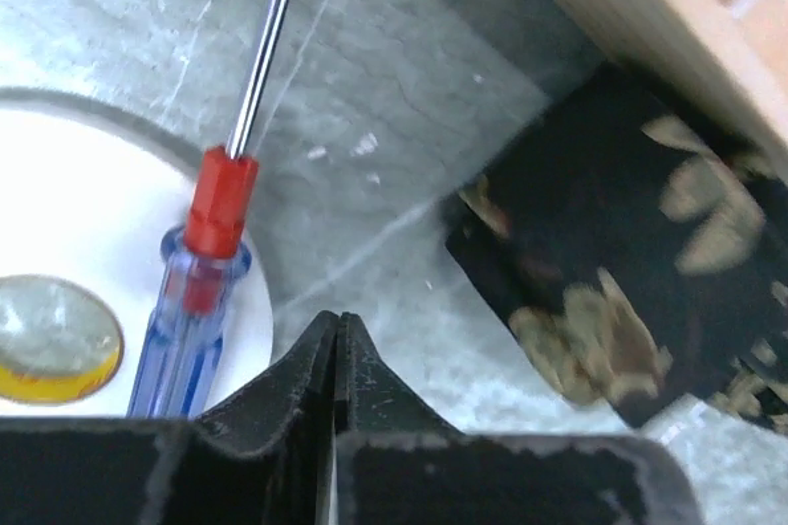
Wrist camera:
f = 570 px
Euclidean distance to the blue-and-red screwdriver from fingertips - 1.6 inches.
